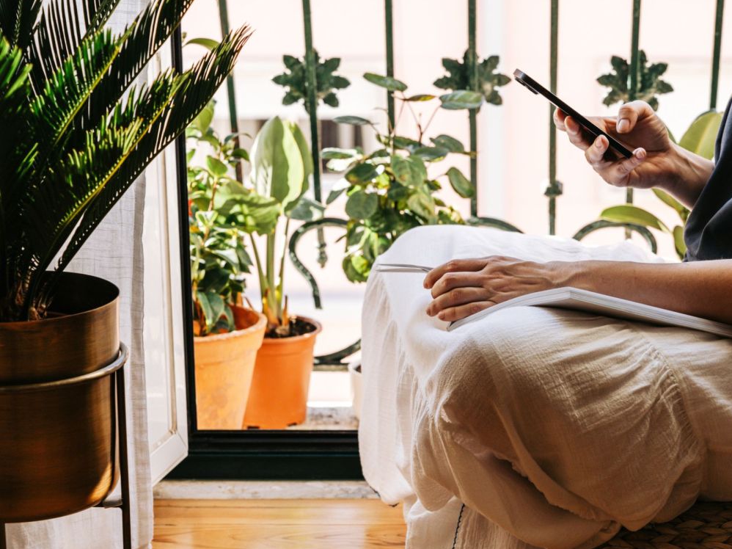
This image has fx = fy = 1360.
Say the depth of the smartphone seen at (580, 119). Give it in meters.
roughly 1.48m
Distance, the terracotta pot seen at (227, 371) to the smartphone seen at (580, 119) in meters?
roughly 0.66m
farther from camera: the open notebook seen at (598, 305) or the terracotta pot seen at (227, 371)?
the terracotta pot
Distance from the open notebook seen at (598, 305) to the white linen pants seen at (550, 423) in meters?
roughly 0.13m
